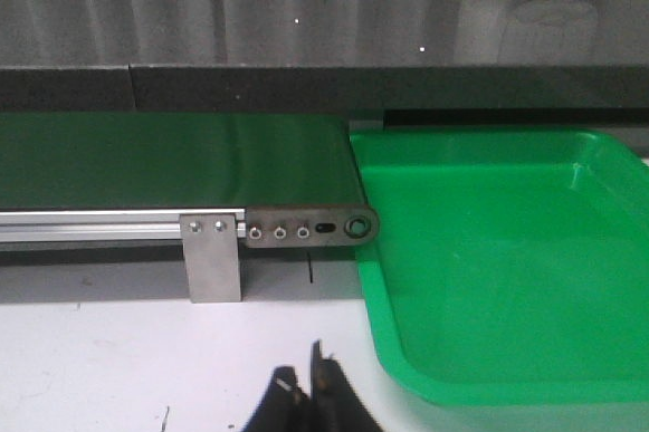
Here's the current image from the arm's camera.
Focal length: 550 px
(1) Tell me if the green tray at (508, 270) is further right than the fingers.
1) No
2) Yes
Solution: 2
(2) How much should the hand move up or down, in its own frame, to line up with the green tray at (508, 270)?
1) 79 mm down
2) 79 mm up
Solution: 1
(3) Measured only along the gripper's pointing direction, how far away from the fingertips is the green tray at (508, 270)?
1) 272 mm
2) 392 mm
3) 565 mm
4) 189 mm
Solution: 1
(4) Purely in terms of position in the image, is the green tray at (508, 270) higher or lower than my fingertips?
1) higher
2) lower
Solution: 1
